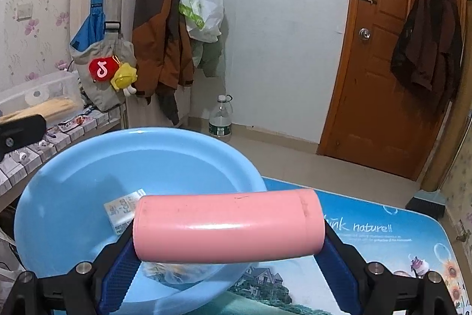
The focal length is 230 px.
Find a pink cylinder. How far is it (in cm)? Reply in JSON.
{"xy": [228, 226], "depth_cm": 8.9}
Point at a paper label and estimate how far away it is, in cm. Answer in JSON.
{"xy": [123, 207], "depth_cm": 25.9}
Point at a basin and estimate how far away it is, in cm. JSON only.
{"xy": [78, 177], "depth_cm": 23.9}
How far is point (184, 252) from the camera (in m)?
0.09
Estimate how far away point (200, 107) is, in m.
1.65
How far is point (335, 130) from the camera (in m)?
1.41
